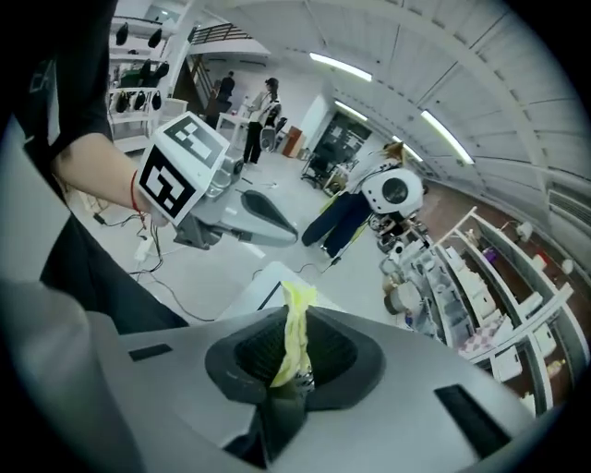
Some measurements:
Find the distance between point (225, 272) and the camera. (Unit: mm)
It's roughly 1101 mm from the lens.

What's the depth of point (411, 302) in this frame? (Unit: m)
Approximately 1.394 m.

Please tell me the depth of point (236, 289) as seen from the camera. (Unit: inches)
The camera is 41.6 in from point (236, 289).

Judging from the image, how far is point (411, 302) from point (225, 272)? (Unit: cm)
roughly 214.9 cm

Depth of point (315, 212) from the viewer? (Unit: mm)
Depth: 2587 mm.

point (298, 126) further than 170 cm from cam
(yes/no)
Yes.

